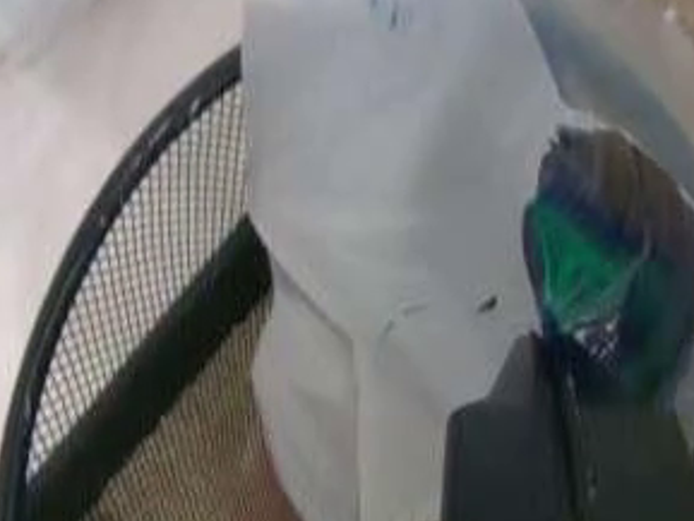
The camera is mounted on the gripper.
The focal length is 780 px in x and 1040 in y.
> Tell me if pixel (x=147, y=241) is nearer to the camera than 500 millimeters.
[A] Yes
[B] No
A
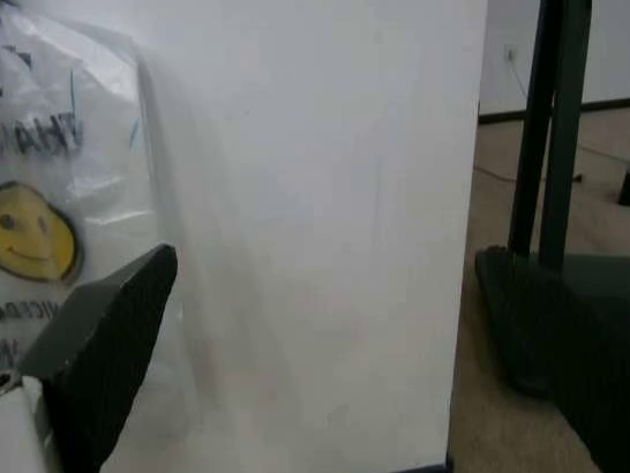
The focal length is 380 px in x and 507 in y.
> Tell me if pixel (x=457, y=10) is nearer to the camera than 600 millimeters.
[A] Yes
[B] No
A
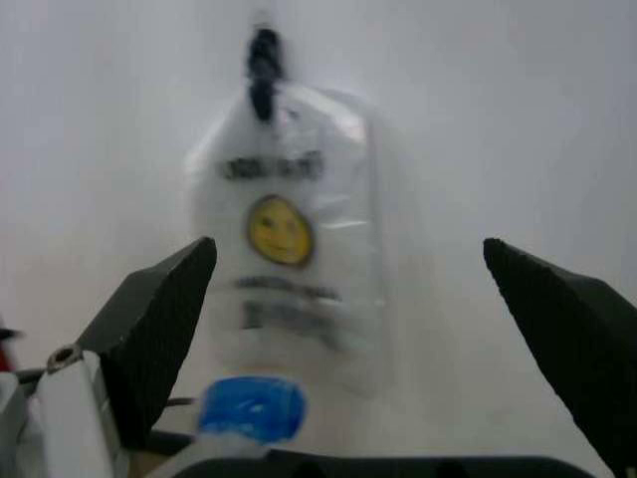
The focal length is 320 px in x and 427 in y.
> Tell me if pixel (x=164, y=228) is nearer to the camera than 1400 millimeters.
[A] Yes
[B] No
A
